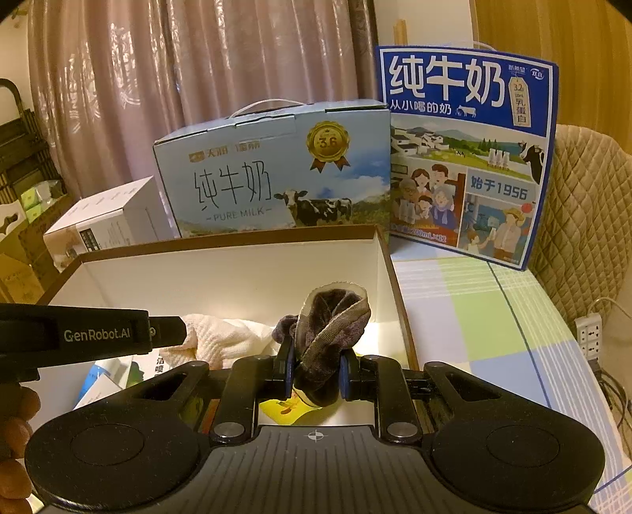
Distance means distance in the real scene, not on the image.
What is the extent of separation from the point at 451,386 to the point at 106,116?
5.406ft

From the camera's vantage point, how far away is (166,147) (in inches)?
11.34

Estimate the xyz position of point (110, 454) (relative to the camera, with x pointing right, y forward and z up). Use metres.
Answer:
(-0.041, 0.040, -0.036)

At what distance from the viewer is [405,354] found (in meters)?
0.15

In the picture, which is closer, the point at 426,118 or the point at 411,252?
the point at 426,118

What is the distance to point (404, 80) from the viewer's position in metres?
0.30

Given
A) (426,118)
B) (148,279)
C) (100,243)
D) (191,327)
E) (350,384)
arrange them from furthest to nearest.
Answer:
(100,243) → (426,118) → (148,279) → (191,327) → (350,384)

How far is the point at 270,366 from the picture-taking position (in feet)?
0.31

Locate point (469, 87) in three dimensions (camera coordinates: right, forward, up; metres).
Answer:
(0.177, 0.257, 0.214)

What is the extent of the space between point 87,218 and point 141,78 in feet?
3.69

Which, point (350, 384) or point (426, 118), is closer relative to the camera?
point (350, 384)

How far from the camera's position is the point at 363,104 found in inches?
11.50

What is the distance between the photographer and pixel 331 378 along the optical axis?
11.8 cm

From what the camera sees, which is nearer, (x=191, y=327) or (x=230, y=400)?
(x=230, y=400)

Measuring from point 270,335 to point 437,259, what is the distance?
0.25 metres

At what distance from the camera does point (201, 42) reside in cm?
89.7

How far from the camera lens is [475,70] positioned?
240 millimetres

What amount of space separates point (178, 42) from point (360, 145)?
3.843 feet

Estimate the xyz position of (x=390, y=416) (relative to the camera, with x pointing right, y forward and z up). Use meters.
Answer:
(0.017, 0.061, -0.033)

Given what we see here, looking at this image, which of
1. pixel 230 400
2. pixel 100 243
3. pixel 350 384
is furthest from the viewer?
pixel 100 243

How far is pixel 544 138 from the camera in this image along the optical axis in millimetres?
235

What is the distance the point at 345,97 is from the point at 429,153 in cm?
87.4

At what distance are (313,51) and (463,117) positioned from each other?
980 mm
